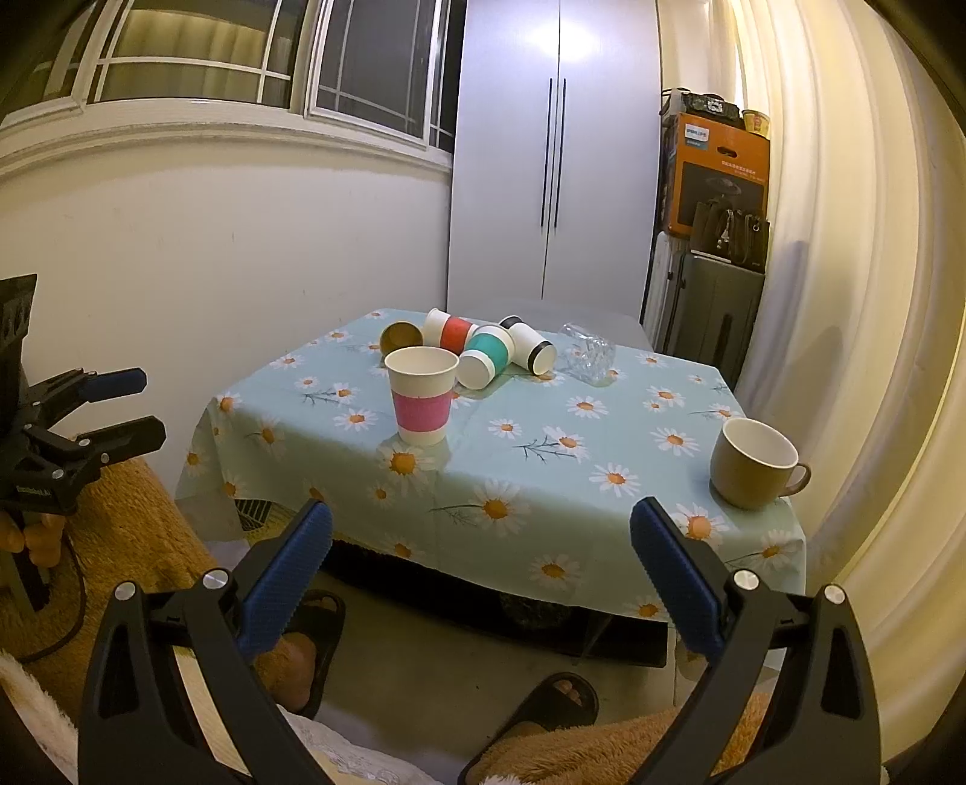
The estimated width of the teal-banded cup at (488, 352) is 6 cm.
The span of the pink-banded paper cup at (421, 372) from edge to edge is 6 cm.
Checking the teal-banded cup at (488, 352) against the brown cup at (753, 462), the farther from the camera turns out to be the teal-banded cup.
